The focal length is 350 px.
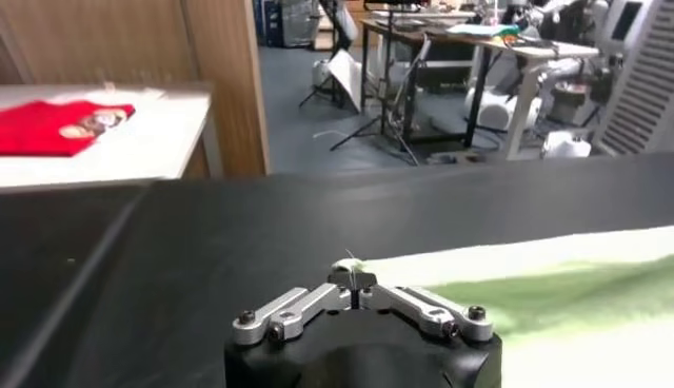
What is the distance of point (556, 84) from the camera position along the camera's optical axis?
9.539 ft

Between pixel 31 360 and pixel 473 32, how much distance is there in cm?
193.6

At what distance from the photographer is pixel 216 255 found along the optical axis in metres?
0.364

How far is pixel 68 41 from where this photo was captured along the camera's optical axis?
1.011 m

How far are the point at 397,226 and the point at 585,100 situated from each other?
3.038 meters

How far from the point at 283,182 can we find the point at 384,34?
2.169 metres

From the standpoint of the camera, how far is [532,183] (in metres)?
0.500

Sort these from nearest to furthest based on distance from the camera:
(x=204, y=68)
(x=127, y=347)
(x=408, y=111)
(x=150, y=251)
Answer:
(x=127, y=347) → (x=150, y=251) → (x=204, y=68) → (x=408, y=111)

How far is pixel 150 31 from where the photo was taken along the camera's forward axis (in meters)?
1.081

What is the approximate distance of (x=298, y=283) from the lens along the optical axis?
33.5 centimetres

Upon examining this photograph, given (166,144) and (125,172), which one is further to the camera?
(166,144)

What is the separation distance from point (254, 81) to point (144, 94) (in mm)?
265

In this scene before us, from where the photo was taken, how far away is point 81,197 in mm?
455

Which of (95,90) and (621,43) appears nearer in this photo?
(95,90)

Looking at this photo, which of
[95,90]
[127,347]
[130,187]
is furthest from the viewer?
[95,90]

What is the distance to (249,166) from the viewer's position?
1.039 m

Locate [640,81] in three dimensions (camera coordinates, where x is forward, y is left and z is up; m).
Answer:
(1.228, -1.086, 0.406)

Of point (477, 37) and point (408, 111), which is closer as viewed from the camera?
point (477, 37)

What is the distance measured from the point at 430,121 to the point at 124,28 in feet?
7.830

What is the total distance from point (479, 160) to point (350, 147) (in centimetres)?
87.8

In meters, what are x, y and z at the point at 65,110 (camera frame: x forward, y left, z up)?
(0.670, 0.532, 0.166)

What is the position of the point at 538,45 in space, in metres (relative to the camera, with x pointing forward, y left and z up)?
(1.492, -0.875, 0.649)

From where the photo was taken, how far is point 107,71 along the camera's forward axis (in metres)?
1.088
